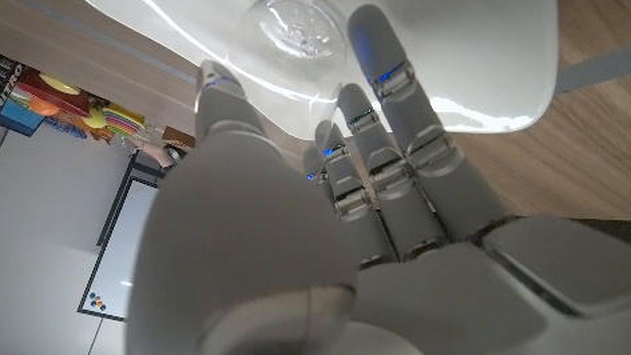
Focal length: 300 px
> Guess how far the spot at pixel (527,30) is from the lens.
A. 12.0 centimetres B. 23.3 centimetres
A. 12.0 centimetres
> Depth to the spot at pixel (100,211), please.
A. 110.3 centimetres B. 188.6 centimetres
B. 188.6 centimetres
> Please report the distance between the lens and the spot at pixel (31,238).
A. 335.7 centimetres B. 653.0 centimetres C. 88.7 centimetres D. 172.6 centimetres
D. 172.6 centimetres
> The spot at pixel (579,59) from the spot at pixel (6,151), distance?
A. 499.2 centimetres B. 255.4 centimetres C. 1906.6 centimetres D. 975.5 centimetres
B. 255.4 centimetres
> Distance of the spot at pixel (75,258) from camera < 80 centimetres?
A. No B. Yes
A. No
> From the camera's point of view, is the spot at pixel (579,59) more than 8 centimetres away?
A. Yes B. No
A. Yes
